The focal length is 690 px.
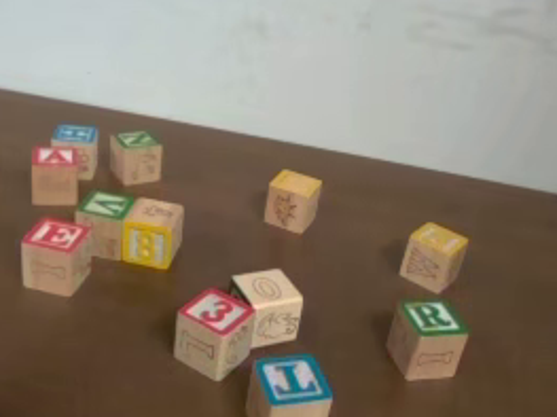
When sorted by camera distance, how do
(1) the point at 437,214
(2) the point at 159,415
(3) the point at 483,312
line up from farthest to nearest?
(1) the point at 437,214
(3) the point at 483,312
(2) the point at 159,415

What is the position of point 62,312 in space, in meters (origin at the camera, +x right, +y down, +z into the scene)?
(-0.120, 0.058, 0.378)

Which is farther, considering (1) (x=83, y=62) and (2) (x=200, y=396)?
(1) (x=83, y=62)

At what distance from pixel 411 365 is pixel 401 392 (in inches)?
0.64

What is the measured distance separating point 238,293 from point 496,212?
0.28 metres

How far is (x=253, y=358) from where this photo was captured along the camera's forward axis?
14.48 inches

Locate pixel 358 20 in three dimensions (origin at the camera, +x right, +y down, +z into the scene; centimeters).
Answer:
(6.6, -15.6, 57.0)

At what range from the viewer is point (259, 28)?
0.59 metres

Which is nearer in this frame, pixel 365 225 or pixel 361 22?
pixel 365 225

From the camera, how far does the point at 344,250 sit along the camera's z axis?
0.48 m

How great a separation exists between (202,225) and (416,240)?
14.7 cm

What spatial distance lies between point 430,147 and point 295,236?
7.54 inches

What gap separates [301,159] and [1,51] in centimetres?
29.6

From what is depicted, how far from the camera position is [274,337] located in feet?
1.23

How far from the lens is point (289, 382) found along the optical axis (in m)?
0.31

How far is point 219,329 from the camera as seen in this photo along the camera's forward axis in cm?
33.8

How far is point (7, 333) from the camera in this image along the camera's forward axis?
14.02 inches

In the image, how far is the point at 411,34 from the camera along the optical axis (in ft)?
1.87

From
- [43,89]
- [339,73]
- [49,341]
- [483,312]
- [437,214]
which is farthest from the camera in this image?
[43,89]

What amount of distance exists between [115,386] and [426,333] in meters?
0.16

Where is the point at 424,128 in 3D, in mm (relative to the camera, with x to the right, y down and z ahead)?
(128, -71, 607)

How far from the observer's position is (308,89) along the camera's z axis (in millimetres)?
606

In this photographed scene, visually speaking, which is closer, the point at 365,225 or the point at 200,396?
the point at 200,396
